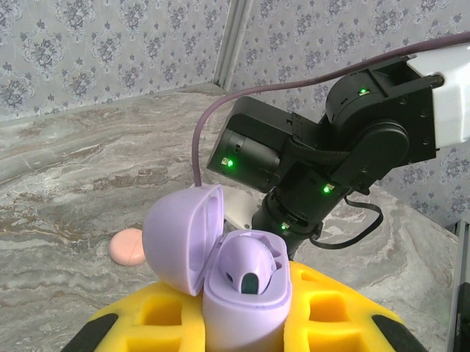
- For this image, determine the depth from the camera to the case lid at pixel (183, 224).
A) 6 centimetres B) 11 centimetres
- A)
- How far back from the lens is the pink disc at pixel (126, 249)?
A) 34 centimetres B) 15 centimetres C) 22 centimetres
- A)
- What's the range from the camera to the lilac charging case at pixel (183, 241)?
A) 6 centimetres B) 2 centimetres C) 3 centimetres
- A)
